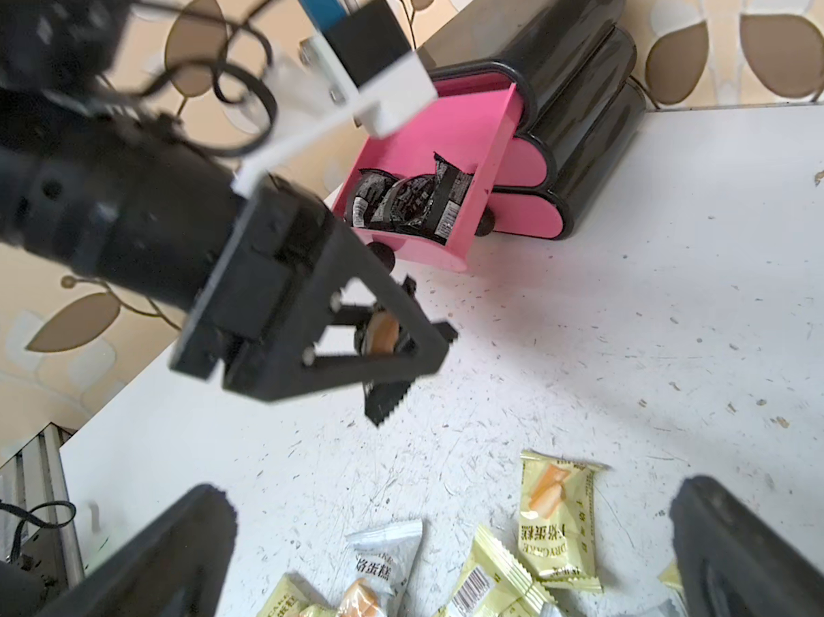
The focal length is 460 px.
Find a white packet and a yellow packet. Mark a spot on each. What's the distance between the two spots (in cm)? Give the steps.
White packet: pixel (385, 547), depth ≈ 31.8 cm
Yellow packet: pixel (557, 536), depth ≈ 26.3 cm
Gap across the image ≈ 11.3 cm
Depth gap = 31.8 - 26.3 = 5.5 cm
Distance = √(gap across the image² + depth gap²) = √(11.3² + 5.5²) = 12.6 cm
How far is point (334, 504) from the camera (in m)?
0.361
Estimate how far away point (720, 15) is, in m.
0.479
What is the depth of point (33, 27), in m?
0.125
